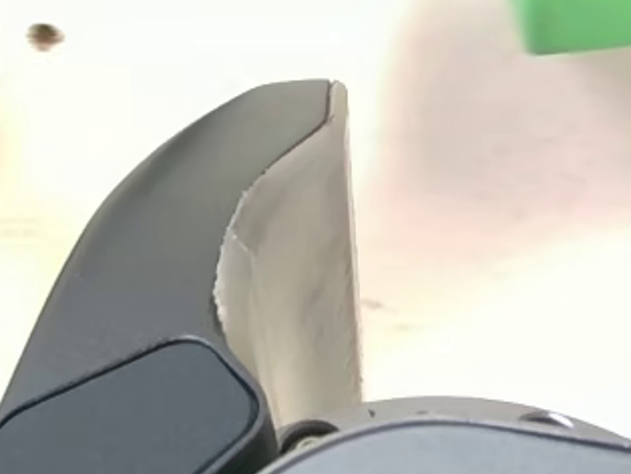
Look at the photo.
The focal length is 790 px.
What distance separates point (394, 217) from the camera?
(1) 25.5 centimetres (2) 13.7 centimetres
1
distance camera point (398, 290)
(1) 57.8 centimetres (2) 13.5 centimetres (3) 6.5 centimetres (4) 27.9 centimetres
4
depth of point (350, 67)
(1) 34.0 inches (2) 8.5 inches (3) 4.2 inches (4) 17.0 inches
2
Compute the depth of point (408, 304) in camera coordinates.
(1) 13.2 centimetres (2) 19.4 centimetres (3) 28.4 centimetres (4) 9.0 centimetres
3
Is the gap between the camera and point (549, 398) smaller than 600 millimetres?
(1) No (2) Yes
2
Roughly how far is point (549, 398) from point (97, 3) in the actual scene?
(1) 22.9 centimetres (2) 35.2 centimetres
1
